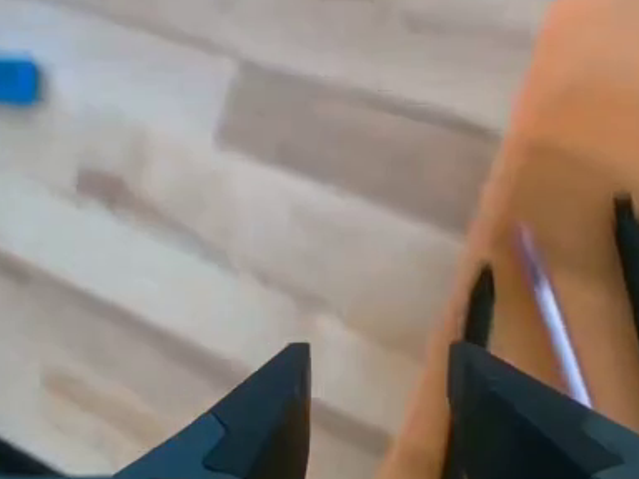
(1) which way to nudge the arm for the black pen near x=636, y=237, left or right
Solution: Right
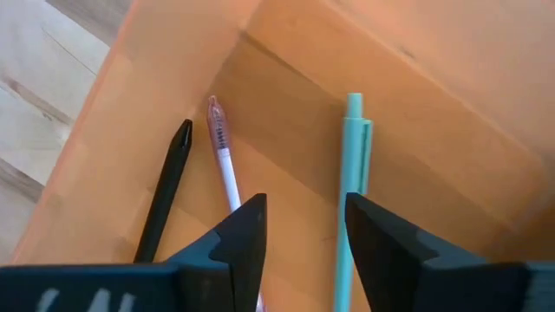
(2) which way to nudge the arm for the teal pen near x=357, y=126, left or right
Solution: Right
